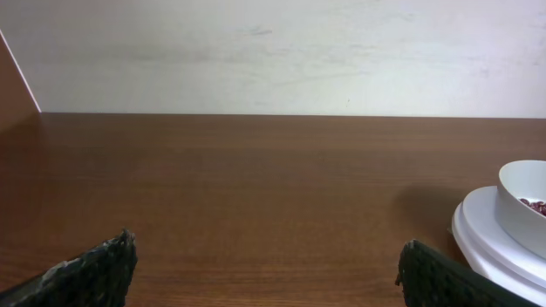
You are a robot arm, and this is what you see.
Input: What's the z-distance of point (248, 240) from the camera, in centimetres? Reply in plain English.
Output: The camera sees point (248, 240) at a depth of 32.0 cm.
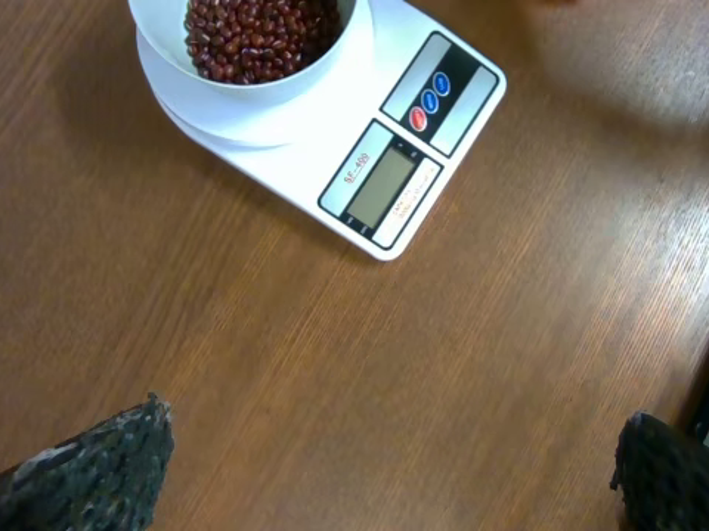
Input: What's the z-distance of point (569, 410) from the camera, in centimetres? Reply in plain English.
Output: The camera sees point (569, 410) at a depth of 30.6 cm.
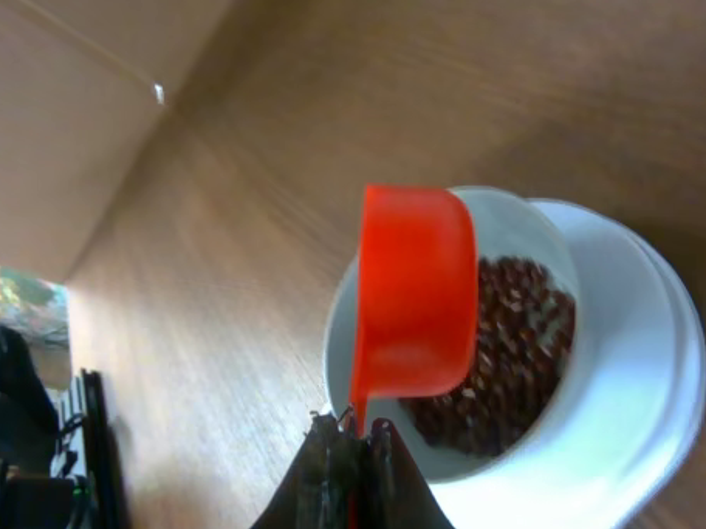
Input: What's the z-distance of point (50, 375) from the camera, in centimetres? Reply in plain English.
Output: The camera sees point (50, 375) at a depth of 221.7 cm.
